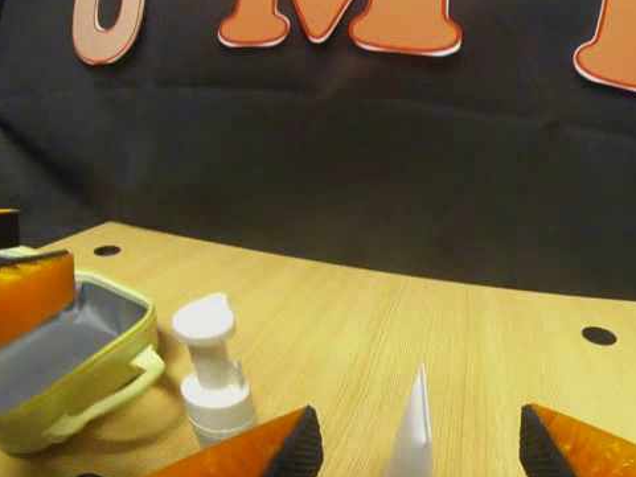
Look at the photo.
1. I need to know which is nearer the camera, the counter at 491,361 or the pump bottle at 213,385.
The pump bottle
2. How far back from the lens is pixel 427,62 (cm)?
Approx. 49.8 centimeters
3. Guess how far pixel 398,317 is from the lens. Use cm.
Approx. 54.7 centimeters
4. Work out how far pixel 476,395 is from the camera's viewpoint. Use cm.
Approx. 39.1 centimeters
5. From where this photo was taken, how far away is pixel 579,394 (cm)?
Approx. 36.9 centimeters
